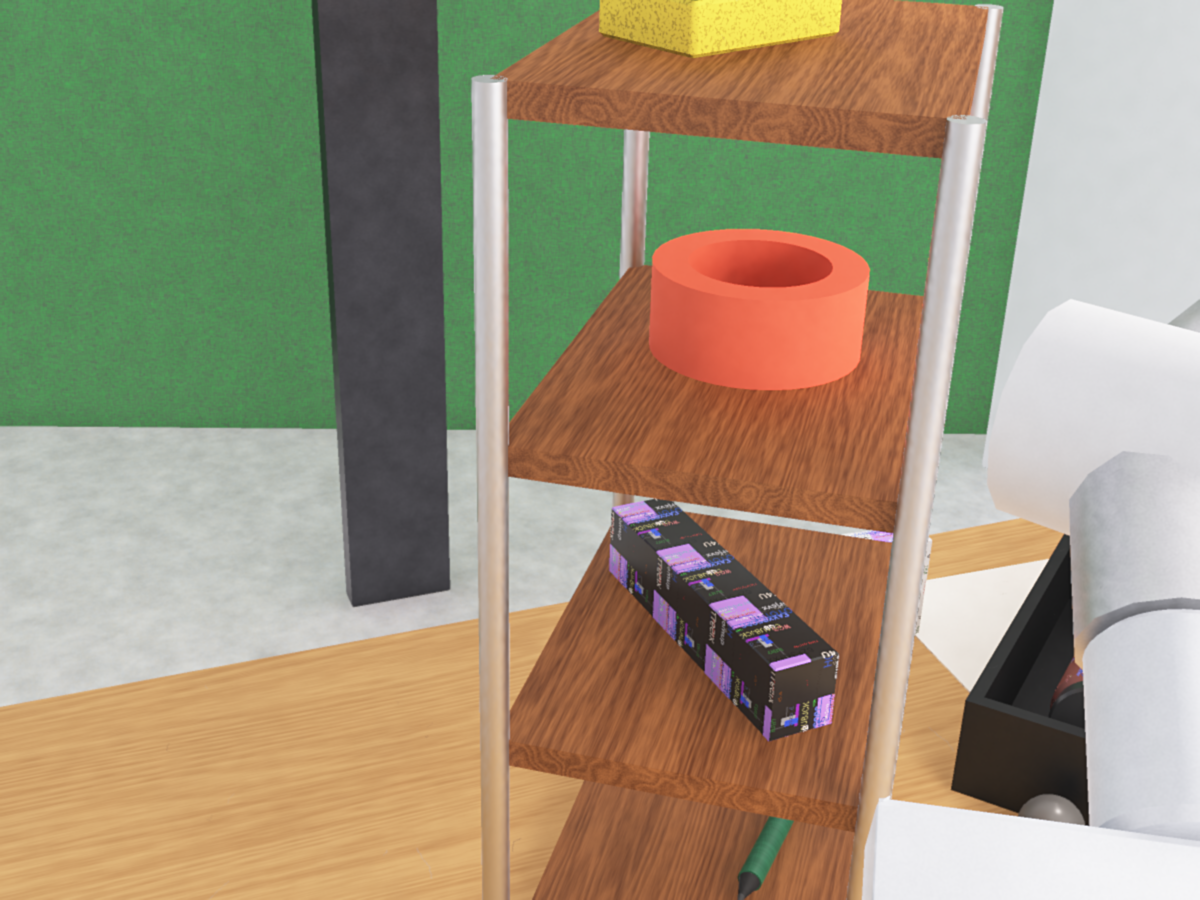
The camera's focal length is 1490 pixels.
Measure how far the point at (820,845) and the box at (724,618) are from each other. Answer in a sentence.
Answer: The distance from the point at (820,845) to the box at (724,618) is 0.24 metres.
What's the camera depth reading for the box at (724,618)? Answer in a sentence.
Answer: The camera sees the box at (724,618) at a depth of 0.79 metres.
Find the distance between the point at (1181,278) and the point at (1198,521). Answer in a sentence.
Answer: Measured point to point, the point at (1181,278) and the point at (1198,521) are 2.58 metres apart.
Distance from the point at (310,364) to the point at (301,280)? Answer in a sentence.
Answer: The point at (301,280) and the point at (310,364) sit about 0.21 metres from each other.
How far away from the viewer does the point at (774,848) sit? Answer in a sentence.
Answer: The image puts the point at (774,848) at a depth of 0.92 metres.
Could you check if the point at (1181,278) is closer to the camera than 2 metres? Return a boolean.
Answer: false
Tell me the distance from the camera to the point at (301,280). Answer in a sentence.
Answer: From the lens, the point at (301,280) is about 3.39 metres away.
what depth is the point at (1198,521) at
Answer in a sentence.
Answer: The point at (1198,521) lies at roughly 0.39 metres from the camera.
